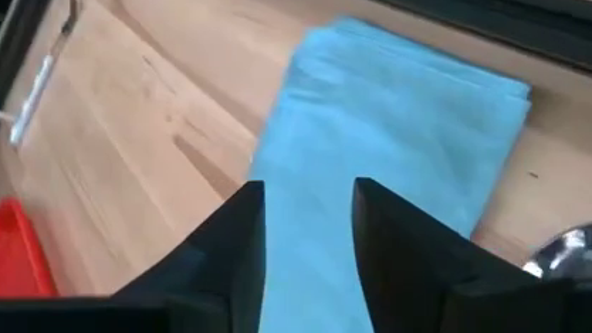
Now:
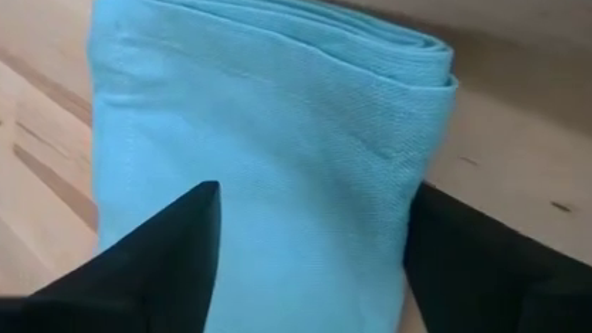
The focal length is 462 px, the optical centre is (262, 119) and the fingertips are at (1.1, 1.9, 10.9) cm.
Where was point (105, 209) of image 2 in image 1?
[259, 167]
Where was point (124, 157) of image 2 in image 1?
[289, 133]
